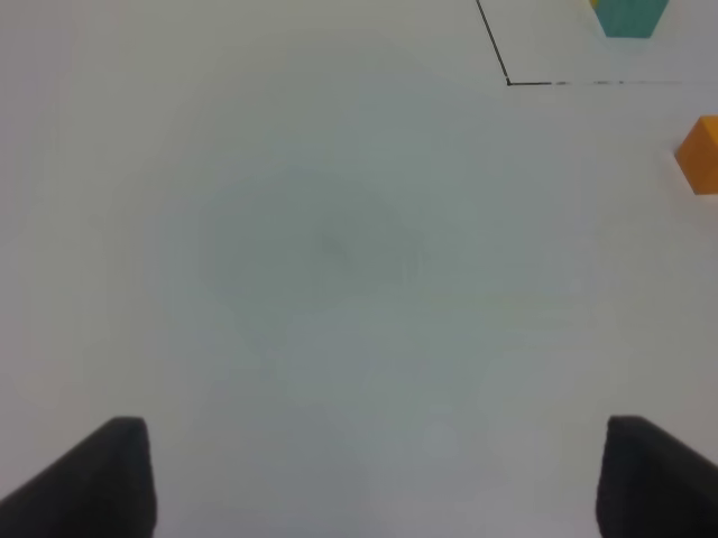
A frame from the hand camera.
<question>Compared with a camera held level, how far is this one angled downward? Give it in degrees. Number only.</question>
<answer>55</answer>
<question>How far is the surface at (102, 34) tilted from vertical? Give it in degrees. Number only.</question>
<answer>90</answer>
